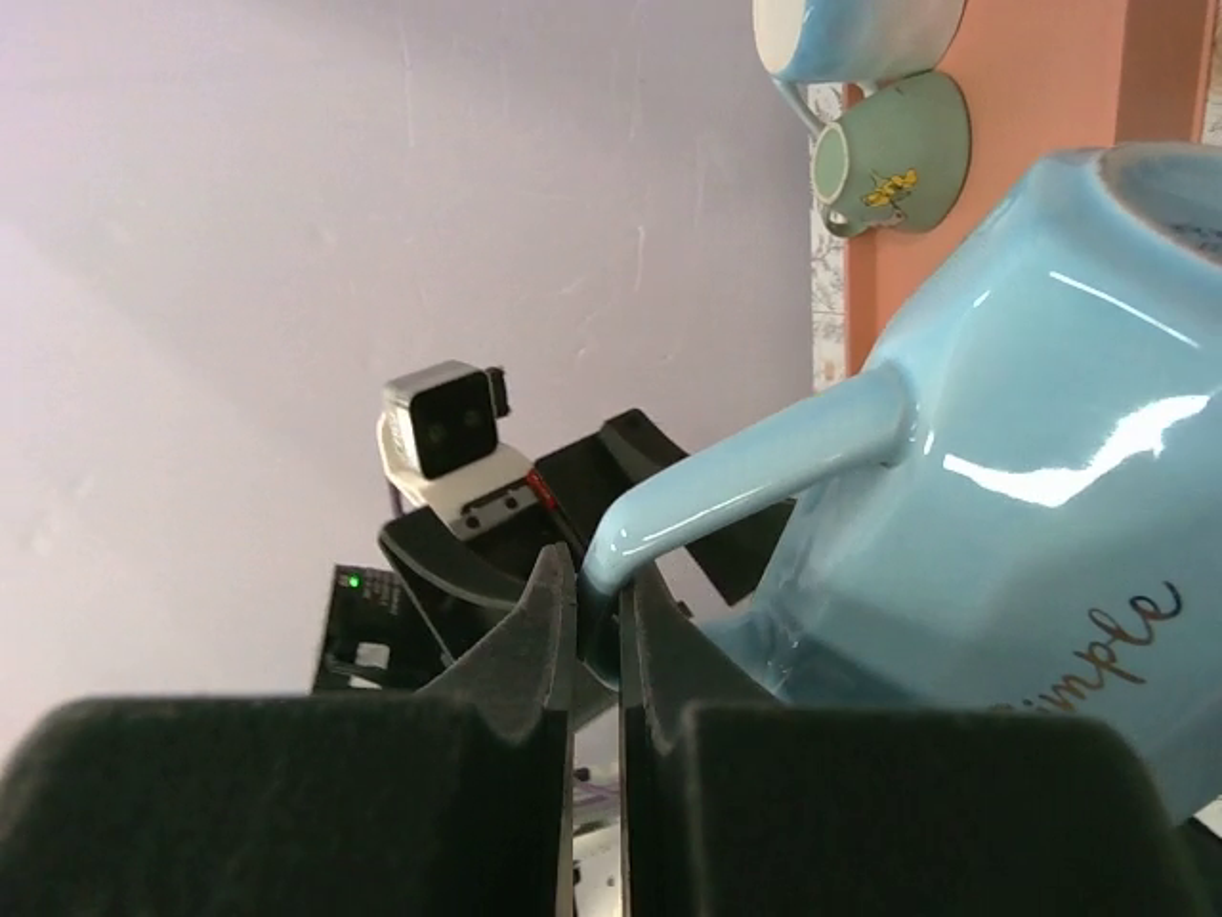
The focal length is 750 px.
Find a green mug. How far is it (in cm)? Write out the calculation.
Pixel: (888, 163)
Edges: (811, 158), (969, 149)
Span in pixels = √((969 − 811)² + (158 − 149)²) = 158 px
Real span ≈ 8.7 cm
Distance = focal length × real span ÷ span in pixels = 750 × 8.7 ÷ 158 = 41.3 cm
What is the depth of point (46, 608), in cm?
68.1
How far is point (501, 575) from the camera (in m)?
0.262
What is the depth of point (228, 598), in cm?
71.1
